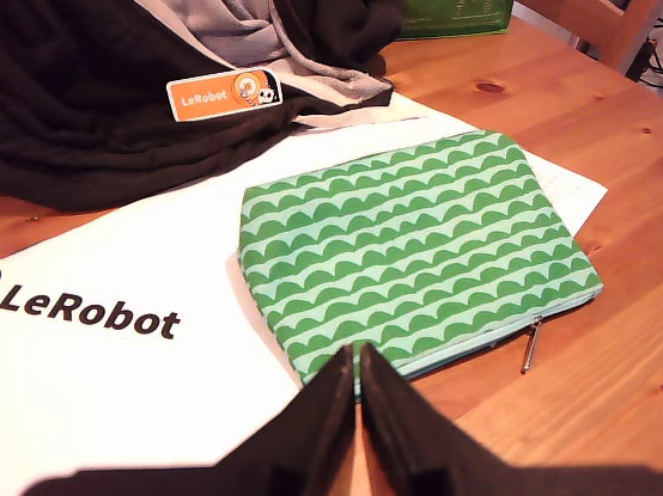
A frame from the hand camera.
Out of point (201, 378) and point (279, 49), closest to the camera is point (201, 378).
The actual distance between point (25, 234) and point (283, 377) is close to 212 millimetres.
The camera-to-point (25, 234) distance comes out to 380 millimetres.
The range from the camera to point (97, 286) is 354 millimetres.
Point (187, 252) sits 379 millimetres from the camera.
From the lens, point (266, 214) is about 331 millimetres away.
